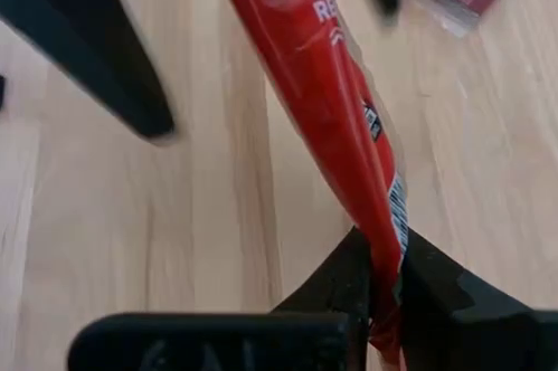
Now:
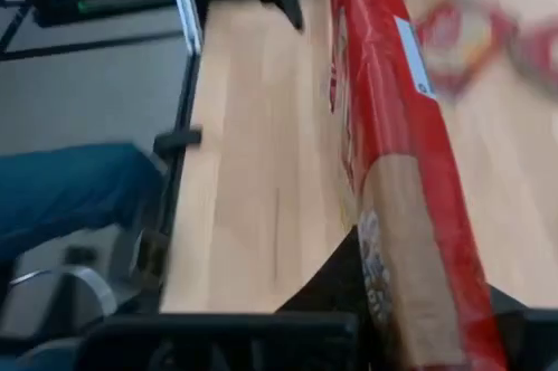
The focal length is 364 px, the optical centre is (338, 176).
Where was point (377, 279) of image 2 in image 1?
on the gripper
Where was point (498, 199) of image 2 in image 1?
[556, 213]
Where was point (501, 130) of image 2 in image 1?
[557, 77]
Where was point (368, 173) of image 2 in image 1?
moved
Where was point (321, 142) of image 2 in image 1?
[232, 101]
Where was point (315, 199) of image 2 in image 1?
[222, 217]
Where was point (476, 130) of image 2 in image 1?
[515, 77]
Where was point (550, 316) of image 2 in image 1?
on the gripper
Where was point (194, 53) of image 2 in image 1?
out of view
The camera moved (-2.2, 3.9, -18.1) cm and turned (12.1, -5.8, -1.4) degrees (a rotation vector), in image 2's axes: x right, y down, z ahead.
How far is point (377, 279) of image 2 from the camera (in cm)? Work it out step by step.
Same point in image 1: it moves with the camera, so can't triangulate
Depth ≈ 6.2 cm
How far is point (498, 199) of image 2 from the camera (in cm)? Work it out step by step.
Same point in image 1: (556, 213)
Lens distortion: small
Corrected for the turn = (556, 213) rotated by (-12.1, 5.8, 1.4) degrees = (620, 306)
Shift in x = 620 − 498 = 122 px
Pixels from centre = 620 − 338 = 282 px
Depth = (focal length × move right − pixels from centre × move ahead) / shift = (364 × (-2.2) − 282 × (-18.1)) / 122 = (-800.8 − (-5104.2)) / 122 = 4303.4 / 122 = 35.3 cm
